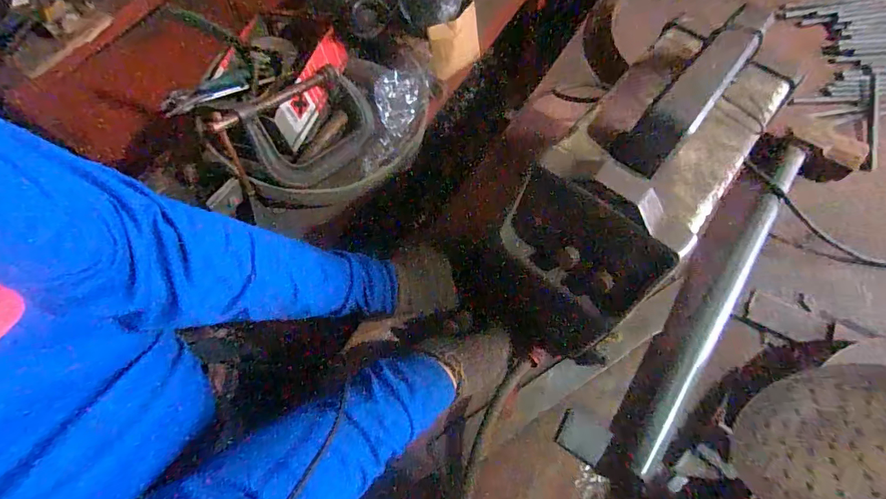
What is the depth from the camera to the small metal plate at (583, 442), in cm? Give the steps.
Edges: (560, 422), (606, 450)
Real span across the view: about 6.6 cm
Span in pixels = sqrt((606 - 560)^2 + (450 - 422)^2) = 54 px
Focal length: about 410 px
Depth = focal length * real span / span in pixels = 410 * 6.6 / 54 = 50.1 cm
